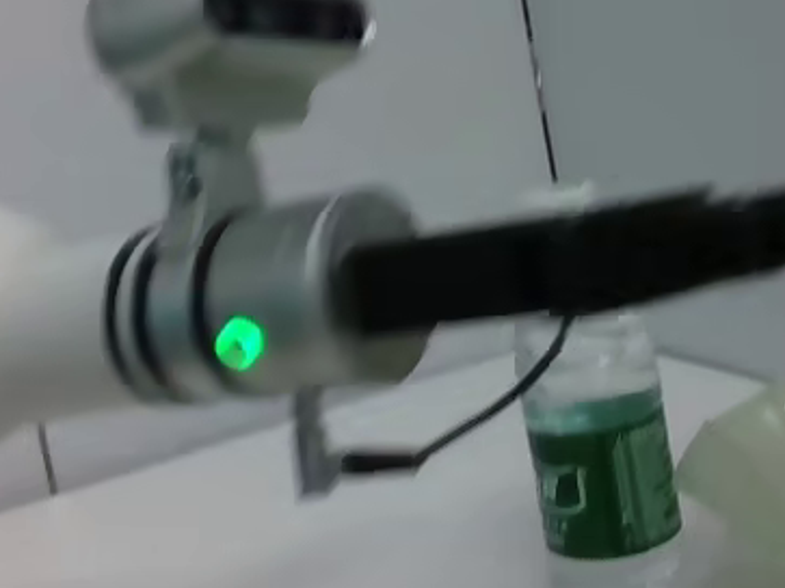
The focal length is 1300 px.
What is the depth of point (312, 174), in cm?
93.6
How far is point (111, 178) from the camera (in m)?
0.875
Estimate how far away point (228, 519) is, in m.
0.748
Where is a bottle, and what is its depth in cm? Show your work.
Pixel: (593, 413)
Opposite edges: (537, 480), (671, 459)
Size in pixels = √((671 - 537)² + (480 - 459)²) = 136 px
Real size ≈ 5.6 cm
Depth = focal length × real size / size in pixels = 1300 × 5.6 / 136 = 53.5 cm
